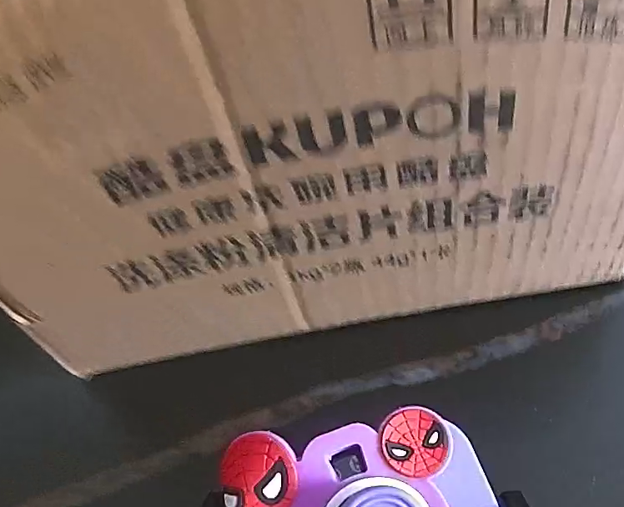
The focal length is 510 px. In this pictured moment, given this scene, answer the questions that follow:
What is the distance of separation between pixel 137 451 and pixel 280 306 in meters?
0.07

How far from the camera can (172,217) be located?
0.13 meters

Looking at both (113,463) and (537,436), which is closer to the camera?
(537,436)

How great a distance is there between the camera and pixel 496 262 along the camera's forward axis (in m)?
0.16

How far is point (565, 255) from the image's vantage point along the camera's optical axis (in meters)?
0.15

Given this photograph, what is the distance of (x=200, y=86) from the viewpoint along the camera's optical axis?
0.344 feet

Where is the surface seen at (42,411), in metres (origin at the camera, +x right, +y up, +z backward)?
(-0.115, -0.060, -0.189)

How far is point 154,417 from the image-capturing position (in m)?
0.17

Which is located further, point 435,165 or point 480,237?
point 480,237

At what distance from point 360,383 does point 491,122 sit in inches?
3.74

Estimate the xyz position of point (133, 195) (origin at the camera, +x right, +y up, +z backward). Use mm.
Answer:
(-45, 16, -126)

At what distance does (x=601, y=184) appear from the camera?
0.426 ft

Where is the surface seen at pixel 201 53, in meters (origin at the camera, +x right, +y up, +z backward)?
(-0.023, 0.042, -0.099)

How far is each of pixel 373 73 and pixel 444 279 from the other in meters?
0.08

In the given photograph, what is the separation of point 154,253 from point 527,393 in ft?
0.40

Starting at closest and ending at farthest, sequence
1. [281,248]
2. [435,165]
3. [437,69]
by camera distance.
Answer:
[437,69], [435,165], [281,248]

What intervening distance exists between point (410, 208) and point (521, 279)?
0.06 m

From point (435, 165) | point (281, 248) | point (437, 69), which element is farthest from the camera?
point (281, 248)

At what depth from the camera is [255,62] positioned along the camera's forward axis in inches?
4.00

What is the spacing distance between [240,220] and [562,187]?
89mm

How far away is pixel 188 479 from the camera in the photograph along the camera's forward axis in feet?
0.51

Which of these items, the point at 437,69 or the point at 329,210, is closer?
the point at 437,69

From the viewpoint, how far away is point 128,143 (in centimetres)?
11.4
